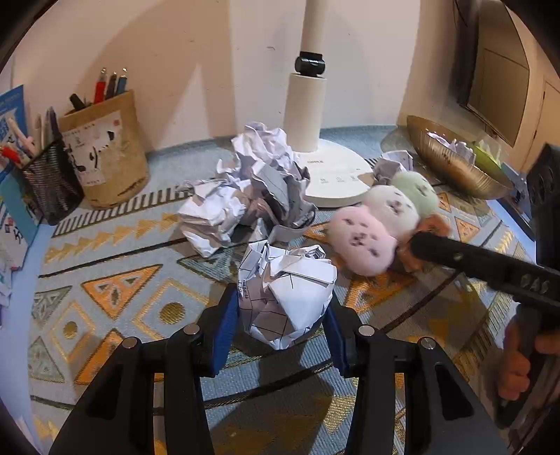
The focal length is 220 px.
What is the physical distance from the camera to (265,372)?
0.371ft

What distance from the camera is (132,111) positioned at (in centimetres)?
17.0

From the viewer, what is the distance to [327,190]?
21.7cm

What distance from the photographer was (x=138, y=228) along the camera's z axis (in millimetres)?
185

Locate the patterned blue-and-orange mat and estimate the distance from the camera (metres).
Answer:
[116, 280], 0.144 metres

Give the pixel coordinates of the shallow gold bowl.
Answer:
(455, 168)

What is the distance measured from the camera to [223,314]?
0.291 ft

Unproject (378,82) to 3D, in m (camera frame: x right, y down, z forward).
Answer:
(0.191, -0.288, 0.301)

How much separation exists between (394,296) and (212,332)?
0.146 meters

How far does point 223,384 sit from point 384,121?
49.9 cm

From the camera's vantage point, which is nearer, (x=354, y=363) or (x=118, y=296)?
(x=354, y=363)

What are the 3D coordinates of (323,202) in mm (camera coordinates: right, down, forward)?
(47, -32, 213)

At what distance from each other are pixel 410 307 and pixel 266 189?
0.488 ft

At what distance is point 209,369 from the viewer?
6.3cm

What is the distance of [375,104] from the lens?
0.337 m

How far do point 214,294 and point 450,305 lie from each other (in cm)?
20.9

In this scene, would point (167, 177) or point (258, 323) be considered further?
point (167, 177)

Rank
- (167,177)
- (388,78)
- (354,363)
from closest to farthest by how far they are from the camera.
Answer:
1. (354,363)
2. (167,177)
3. (388,78)

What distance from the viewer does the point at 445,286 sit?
0.161m
